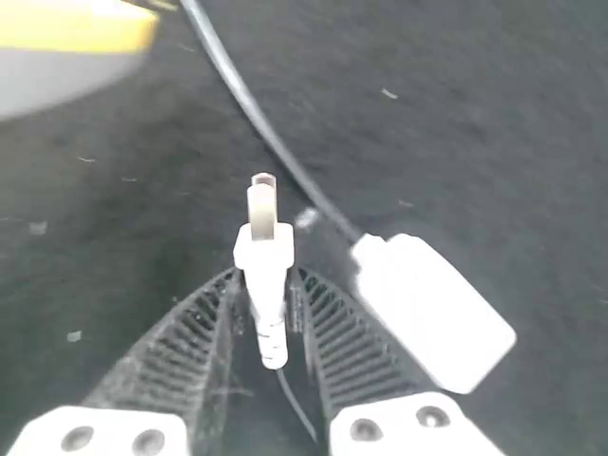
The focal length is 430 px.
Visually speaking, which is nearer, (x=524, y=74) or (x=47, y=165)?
(x=47, y=165)

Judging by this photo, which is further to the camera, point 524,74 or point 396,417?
point 524,74

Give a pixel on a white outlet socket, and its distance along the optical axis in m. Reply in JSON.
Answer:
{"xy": [432, 308], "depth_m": 0.141}

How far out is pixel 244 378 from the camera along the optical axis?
15.0cm

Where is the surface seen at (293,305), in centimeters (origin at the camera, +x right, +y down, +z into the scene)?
(-0.1, 2.2, 11.6)

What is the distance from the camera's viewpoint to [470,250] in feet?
0.550

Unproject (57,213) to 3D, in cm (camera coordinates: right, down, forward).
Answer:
(-8.4, -0.3, 15.1)

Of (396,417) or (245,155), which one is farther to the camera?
(245,155)

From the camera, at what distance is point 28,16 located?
74 mm

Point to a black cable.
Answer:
(248,100)

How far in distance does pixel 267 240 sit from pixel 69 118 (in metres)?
0.096

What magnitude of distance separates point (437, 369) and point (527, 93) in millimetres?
121

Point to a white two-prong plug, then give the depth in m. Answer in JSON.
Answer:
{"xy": [263, 249], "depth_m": 0.116}

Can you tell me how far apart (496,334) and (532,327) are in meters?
0.035

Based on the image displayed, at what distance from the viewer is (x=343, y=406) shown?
80mm

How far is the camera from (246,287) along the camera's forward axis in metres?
0.119

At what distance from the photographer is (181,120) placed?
0.162m

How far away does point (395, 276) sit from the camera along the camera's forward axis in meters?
0.143

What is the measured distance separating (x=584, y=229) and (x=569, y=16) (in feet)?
0.310

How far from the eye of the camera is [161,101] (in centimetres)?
16.2
